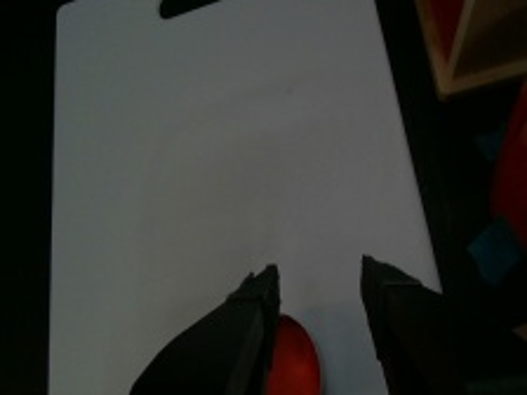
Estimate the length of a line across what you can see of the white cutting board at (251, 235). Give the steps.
True size ~ 26.1 cm
Edge pixels: (52, 235), (427, 235)
Size in pixels = 427 - 52 = 375 px
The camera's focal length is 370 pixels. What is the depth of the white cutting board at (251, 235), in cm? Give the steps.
Distance = focal length * true size / size in pixels = 370 * 26.1 / 375 = 25.8 cm
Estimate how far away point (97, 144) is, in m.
0.28
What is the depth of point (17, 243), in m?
0.27
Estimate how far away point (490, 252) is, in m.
0.21
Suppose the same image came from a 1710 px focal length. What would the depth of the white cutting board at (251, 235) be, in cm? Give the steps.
Distance = focal length * true size / size in pixels = 1710 * 26.1 / 375 = 119.0 cm
